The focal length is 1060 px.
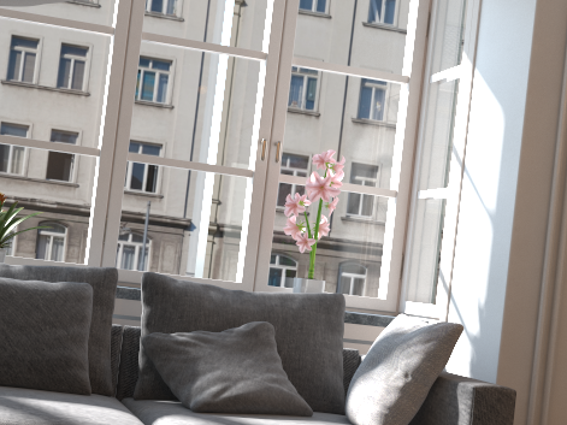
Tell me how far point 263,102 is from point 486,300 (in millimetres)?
1346

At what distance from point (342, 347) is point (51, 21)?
184 centimetres

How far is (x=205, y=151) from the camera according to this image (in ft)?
190

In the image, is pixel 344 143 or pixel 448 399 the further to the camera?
pixel 344 143

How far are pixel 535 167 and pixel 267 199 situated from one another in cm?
122

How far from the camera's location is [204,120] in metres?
57.9

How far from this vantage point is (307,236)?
461 cm

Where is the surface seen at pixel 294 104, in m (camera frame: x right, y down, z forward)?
(0.53, -5.58, 55.37)

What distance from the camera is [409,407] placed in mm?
3491

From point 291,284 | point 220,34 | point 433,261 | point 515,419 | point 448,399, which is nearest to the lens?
point 448,399

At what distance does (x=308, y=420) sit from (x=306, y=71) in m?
52.4

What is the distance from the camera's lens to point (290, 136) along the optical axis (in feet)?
181

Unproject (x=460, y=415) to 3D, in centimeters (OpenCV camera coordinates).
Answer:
(56, 65, 341)

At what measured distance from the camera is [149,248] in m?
57.4

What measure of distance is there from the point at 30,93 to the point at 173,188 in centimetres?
957

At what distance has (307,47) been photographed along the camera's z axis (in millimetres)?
55495

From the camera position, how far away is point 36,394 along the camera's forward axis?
3.43 meters

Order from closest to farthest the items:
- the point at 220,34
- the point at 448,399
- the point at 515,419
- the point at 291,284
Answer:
1. the point at 448,399
2. the point at 515,419
3. the point at 291,284
4. the point at 220,34

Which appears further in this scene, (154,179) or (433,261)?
(154,179)

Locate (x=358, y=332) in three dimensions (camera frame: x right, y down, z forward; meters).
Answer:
(0.31, 0.51, 4.53)

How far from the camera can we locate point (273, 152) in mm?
4769

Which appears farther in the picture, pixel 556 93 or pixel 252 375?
pixel 556 93

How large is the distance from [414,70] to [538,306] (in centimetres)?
141
